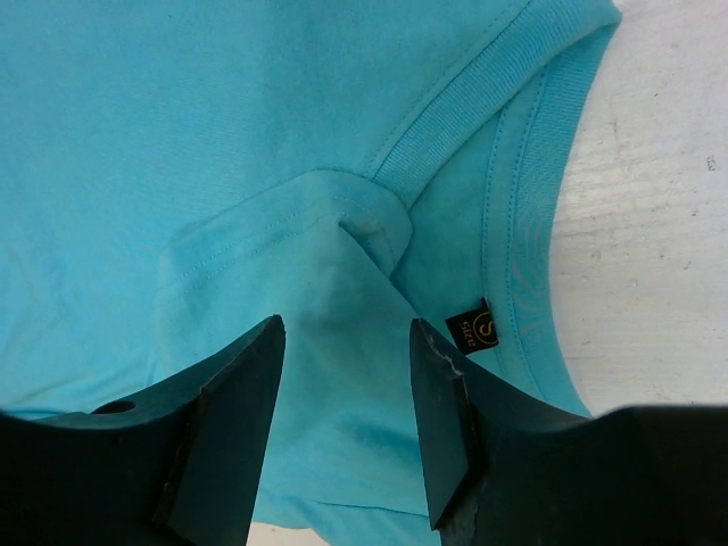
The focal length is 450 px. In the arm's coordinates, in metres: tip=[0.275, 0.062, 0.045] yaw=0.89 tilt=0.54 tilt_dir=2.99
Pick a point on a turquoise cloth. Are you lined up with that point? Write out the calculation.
Turquoise cloth: pixel (342, 167)
Going straight down, the gripper lands at: (366, 298)
Gap right in the picture ≈ -0.011 m
Gap up in the picture ≈ 0.047 m
Picture right, in the arm's axes = (cos(yaw), sin(yaw)) = (cos(0.89), sin(0.89)) = (0.629, 0.777)
Picture up, in the arm's axes = (-sin(yaw), cos(yaw)) = (-0.777, 0.629)
Move = gap right * picture right + gap up * picture up = -0.011 * (0.629, 0.777) + 0.047 * (-0.777, 0.629) = (-0.043, 0.021) m
Goal = tip + move = (0.275, 0.062) + (-0.043, 0.021) = (0.232, 0.083) m
Distance to move = sqrt((-0.043)^2 + 0.021^2) = 0.048 m
Lined up (within 0.02 m)? 0.048 >= 0.02, so no
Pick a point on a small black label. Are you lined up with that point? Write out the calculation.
Small black label: pixel (471, 329)
Going straight down, the gripper lands at: (366, 298)
Gap right in the picture ≈ 0.040 m
Gap up in the picture ≈ -0.009 m
Picture right, in the arm's axes = (cos(yaw), sin(yaw)) = (cos(0.89), sin(0.89)) = (0.629, 0.777)
Picture up, in the arm's axes = (-sin(yaw), cos(yaw)) = (-0.777, 0.629)
Move = gap right * picture right + gap up * picture up = 0.040 * (0.629, 0.777) + (-0.009) * (-0.777, 0.629) = (0.032, 0.025) m
Goal = tip + move = (0.275, 0.062) + (0.032, 0.025) = (0.307, 0.087) m
Distance to move = sqrt(0.032^2 + 0.025^2) = 0.041 m
Lined up (within 0.02 m)? 0.041 >= 0.02, so no
